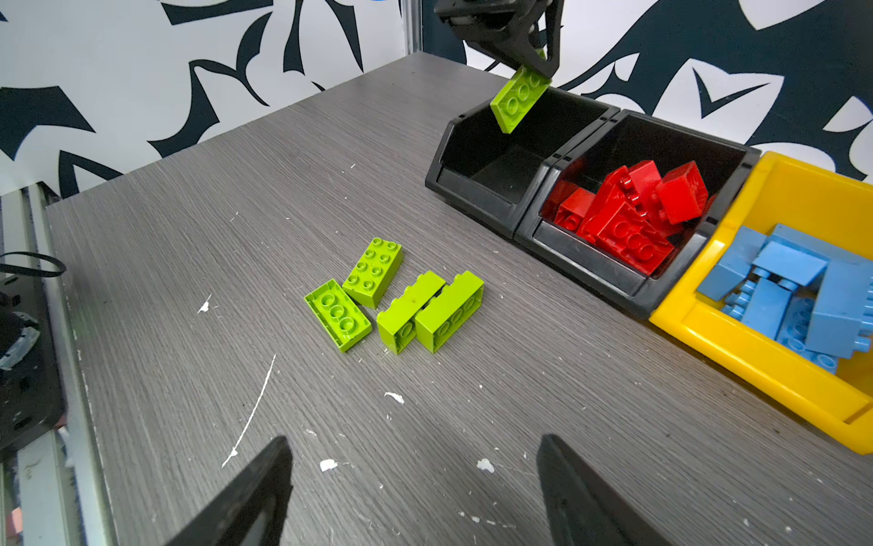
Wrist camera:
After a 300 millimetres push forward along its pointing axis, is the end effector still shy of the green lego @ (347, 325)?

no

How far must the jaws travel forward to reach the level of the green brick @ (456, 304)? Tell me briefly.

About 147 millimetres, forward only.

What's the vertical misalignment between the gripper heading and the yellow bin @ (777, 190), seen in the wrist cam? Tell me briefly.

29 millimetres up in the tool frame.

by how far is the joined black bin @ (634, 137) above or below the gripper axis in the wrist cam image
Answer in a sentence.

Offset is 63 millimetres up.

Measured only along the gripper's pointing direction, how far away from the fingertips is the joined black bin @ (634, 137)? Tell me briefly.

About 285 millimetres along the axis.

lateral delta fingertips to the green brick @ (456, 304)
Tell me briefly.

33 millimetres right, approximately.

For the next grasp on the yellow bin @ (777, 190), shift left or shift right? Tell me briefly.

The yellow bin @ (777, 190)? right.

